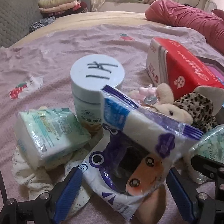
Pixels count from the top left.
Camera distance of the point at 96,177? Tell me briefly.
Roughly 10.3 cm from the viewpoint.
Camera-to-purple-white plastic tissue packet @ 126,167 range? Tell me briefly.
10.3 cm or so.
Estimate the real-world distance between the point at 111,214 and the purple-white plastic tissue packet @ 126,167. Tell me briefly.
About 6.2 cm, straight-line.
